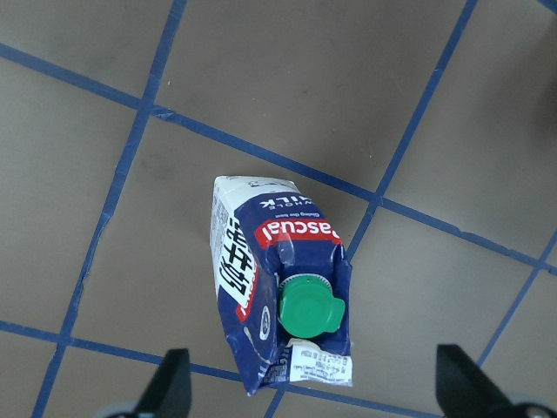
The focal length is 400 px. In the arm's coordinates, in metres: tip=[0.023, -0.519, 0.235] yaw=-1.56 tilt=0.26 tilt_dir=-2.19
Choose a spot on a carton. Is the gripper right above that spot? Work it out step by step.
Carton: pixel (284, 293)
Where the gripper would land: (283, 297)
Gap right in the image ≈ 0.001 m
Gap up in the image ≈ 0.001 m
Image right, in the arm's axes = (cos(yaw), sin(yaw)) = (cos(-1.56), sin(-1.56)) = (0.011, -1.000)
Image up, in the arm's axes = (-sin(yaw), cos(yaw)) = (1.000, 0.011)
Move = gap right * image right + gap up * image up = 0.001 * (0.011, -1.000) + 0.001 * (1.000, 0.011) = (0.001, -0.001) m
Goal = tip + move = (0.023, -0.519) + (0.001, -0.001) = (0.024, -0.520) m
Length of the move = sqrt(0.001^2 + (-0.001)^2) = 0.001 m
Lined up (within 0.02 m)? 0.001 < 0.02, so yes
